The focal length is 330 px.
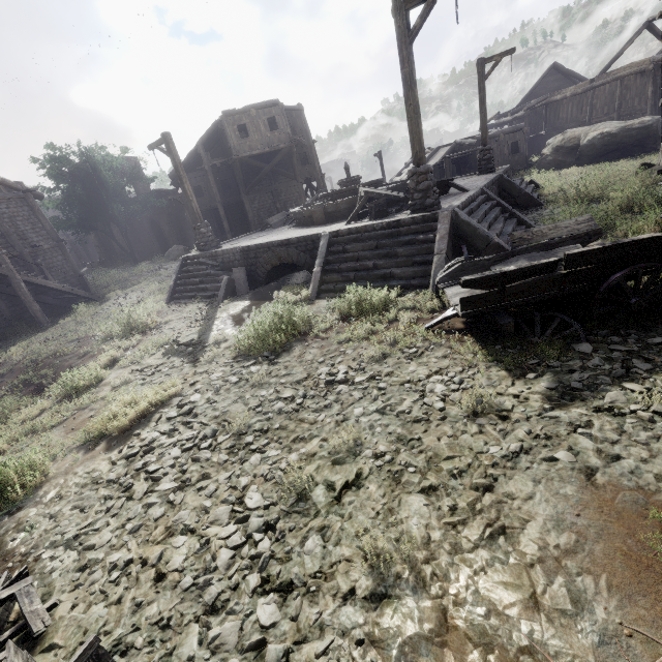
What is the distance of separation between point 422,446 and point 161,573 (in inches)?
114

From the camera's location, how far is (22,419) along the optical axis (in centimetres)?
737

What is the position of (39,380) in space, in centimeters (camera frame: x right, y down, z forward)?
(-909, 153, 1034)

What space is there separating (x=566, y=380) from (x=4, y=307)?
23.2 metres

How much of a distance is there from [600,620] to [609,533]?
66 centimetres

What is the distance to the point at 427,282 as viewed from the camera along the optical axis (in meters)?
8.08

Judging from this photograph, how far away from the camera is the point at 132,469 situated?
4668mm

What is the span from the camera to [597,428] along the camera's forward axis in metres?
3.42

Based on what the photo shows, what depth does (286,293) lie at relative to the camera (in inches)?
427

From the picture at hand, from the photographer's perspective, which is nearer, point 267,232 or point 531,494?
point 531,494

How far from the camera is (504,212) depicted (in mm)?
10859

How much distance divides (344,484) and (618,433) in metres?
2.80

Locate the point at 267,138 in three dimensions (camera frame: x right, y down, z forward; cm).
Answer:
(-494, -1497, 2569)

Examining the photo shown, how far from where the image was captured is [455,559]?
8.68 feet

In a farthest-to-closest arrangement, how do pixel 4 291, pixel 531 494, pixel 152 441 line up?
pixel 4 291 → pixel 152 441 → pixel 531 494

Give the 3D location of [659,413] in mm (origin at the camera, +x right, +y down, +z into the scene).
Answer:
(3345, 838, 3371)

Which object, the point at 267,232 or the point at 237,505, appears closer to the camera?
the point at 237,505

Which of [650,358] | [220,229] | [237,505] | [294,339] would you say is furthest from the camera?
[220,229]

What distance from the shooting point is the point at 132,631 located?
2742mm

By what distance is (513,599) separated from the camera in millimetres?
2324

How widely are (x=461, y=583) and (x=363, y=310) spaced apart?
5791 mm

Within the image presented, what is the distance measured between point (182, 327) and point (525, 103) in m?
41.1

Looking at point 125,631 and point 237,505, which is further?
point 237,505
